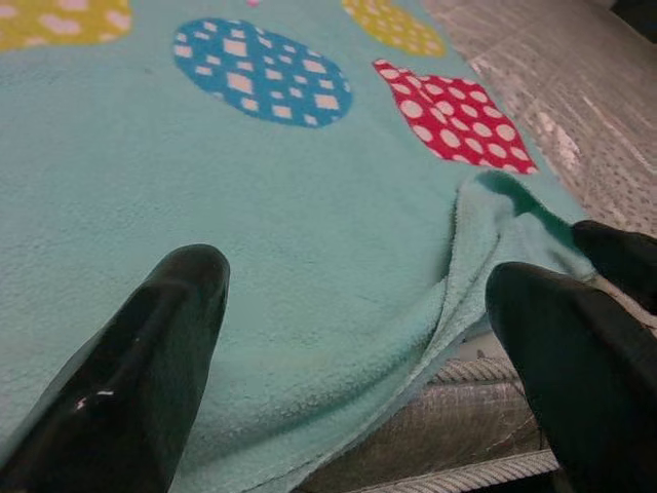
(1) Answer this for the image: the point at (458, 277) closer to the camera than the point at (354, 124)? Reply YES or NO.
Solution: YES
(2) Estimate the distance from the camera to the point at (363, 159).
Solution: I'd say 10.8 inches.
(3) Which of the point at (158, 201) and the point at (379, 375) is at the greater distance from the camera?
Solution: the point at (158, 201)
